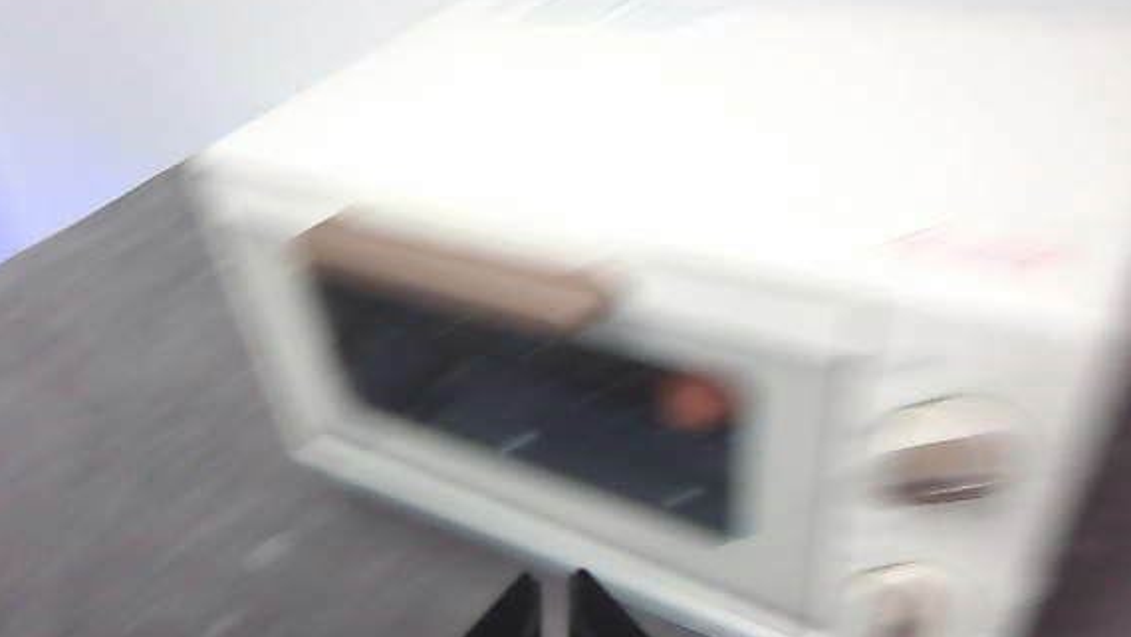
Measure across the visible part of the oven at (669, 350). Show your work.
Real span ≈ 30.5 cm
Endpoints: (653, 612), (691, 4)
Span in the image = √((691 - 653)² + (612 - 4)²) = 609 px
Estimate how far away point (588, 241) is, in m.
0.30
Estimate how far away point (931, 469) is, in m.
0.27
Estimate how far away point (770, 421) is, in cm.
30.7
